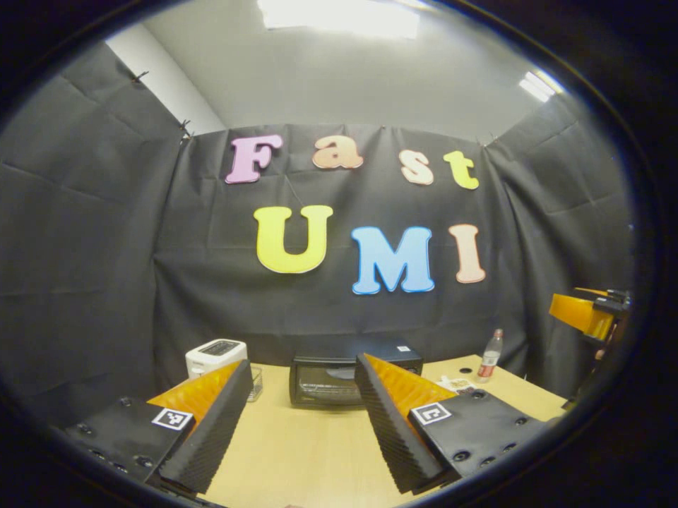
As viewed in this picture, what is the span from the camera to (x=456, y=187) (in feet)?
3.780

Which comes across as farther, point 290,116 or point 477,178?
point 290,116

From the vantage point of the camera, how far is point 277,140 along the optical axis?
3.721 feet

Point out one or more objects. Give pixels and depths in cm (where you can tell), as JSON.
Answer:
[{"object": "table", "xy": [302, 452]}, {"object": "white toaster", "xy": [216, 355], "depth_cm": 52.9}, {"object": "small black electric oven", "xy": [325, 381], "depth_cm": 53.3}, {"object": "small clear container", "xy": [256, 385]}, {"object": "bottle", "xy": [489, 355]}]

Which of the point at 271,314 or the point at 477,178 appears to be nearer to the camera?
the point at 271,314

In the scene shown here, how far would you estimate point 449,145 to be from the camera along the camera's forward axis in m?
1.241

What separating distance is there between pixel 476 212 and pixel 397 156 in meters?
0.576

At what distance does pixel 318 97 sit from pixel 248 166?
1796mm

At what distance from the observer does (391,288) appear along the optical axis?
972mm

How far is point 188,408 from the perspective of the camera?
63 mm

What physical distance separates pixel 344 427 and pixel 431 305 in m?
0.713

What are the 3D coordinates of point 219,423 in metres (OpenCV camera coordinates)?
(-0.048, 0.088, 0.062)

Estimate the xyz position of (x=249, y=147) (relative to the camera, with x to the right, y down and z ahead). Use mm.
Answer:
(-490, -718, 1110)

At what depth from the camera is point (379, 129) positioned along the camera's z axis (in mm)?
1218

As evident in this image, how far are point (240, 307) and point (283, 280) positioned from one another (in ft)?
0.766

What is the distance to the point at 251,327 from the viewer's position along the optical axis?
0.867m

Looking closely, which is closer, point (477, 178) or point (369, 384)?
point (369, 384)

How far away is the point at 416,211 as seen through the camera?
3.547 ft
